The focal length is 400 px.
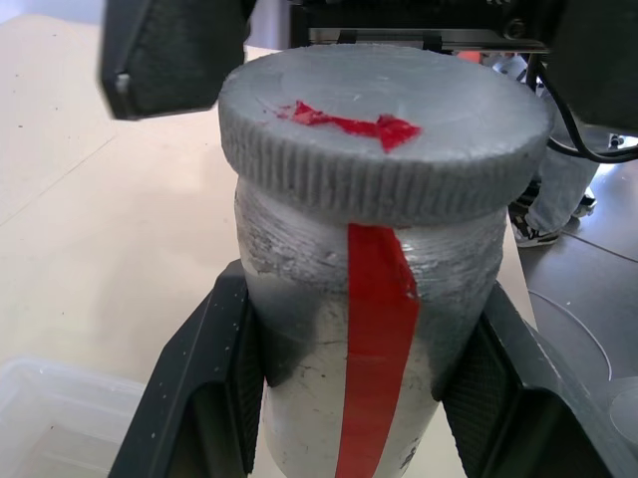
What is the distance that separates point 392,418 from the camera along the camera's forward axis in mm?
73

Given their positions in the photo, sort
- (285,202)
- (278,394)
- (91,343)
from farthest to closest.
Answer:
1. (91,343)
2. (278,394)
3. (285,202)

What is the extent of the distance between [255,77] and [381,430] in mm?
68

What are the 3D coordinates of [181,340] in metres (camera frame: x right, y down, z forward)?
(-0.023, 0.017, 0.065)

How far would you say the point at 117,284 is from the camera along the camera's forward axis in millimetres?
265

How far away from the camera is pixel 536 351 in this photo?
0.062 metres

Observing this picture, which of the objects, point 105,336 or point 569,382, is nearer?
point 569,382

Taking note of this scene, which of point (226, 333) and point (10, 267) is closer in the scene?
point (226, 333)

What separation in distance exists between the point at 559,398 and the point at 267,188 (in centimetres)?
5.1

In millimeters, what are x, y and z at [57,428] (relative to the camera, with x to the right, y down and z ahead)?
(-125, 90, 184)

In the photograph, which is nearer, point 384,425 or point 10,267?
point 384,425

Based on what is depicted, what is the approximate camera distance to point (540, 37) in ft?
0.302

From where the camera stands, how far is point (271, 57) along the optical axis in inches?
2.75

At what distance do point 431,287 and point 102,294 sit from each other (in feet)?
0.855

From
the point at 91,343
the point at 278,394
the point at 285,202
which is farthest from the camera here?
the point at 91,343

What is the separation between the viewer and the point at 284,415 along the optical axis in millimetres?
81

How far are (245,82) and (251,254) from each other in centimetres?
2.8

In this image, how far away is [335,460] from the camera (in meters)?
0.082

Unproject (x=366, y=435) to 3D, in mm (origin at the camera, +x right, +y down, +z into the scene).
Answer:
(9, 38, 76)

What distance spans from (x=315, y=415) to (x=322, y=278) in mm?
34

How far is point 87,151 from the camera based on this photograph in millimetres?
390

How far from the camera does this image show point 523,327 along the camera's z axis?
0.217 ft
